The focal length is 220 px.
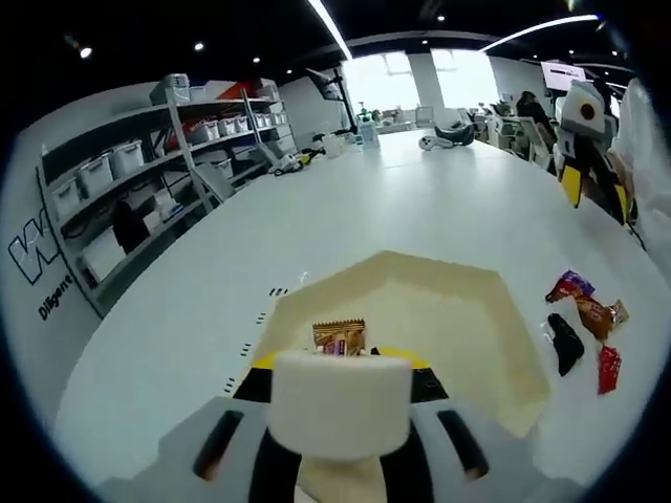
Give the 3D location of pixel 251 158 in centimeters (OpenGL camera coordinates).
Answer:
(-146.7, 152.1, -322.0)

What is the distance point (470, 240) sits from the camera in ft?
0.782

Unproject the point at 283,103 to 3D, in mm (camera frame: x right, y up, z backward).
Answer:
(-1188, 3110, -3799)

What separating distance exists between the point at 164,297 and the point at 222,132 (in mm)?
2649

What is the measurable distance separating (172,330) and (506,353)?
377 millimetres

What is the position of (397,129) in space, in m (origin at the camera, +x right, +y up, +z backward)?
(0.842, 1.773, -2.805)

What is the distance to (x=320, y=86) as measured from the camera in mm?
1462

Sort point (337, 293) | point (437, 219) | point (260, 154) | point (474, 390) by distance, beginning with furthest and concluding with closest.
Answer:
point (260, 154) > point (437, 219) > point (337, 293) > point (474, 390)

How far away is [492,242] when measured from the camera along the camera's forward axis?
222 millimetres

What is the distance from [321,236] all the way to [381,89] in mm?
5370

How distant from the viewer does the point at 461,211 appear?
0.984 ft

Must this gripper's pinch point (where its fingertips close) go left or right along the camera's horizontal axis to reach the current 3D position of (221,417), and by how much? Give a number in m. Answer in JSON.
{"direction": "left", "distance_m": 0.035}

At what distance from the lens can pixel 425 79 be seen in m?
3.750

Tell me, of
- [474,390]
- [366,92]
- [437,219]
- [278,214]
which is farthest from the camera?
[366,92]

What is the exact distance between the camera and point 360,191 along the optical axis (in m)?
0.484

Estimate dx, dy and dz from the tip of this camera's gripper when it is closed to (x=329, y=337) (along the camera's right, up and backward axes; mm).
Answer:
(-5, -15, -33)

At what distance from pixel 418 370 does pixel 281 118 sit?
177.60 inches

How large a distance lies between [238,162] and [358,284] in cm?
348.6

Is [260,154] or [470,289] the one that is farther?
[260,154]

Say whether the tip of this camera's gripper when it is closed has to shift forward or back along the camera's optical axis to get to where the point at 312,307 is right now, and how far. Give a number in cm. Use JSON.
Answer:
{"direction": "forward", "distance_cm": 7.0}

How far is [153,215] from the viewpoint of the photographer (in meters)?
1.449

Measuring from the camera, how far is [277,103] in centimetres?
364.0

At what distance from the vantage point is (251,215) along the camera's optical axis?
0.561 m

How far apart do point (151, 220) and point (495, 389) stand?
2262mm

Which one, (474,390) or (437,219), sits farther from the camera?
(437,219)

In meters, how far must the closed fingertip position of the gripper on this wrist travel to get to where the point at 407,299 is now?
0.087

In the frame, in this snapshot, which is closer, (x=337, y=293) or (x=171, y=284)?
(x=337, y=293)
